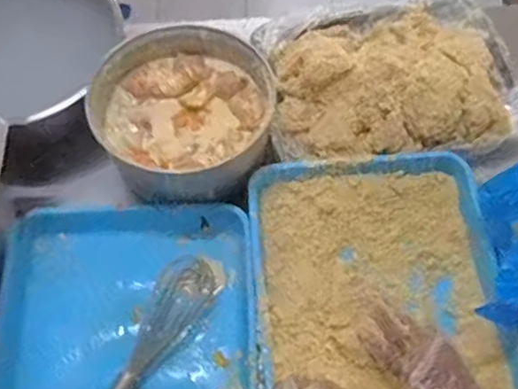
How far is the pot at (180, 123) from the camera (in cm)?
81.5
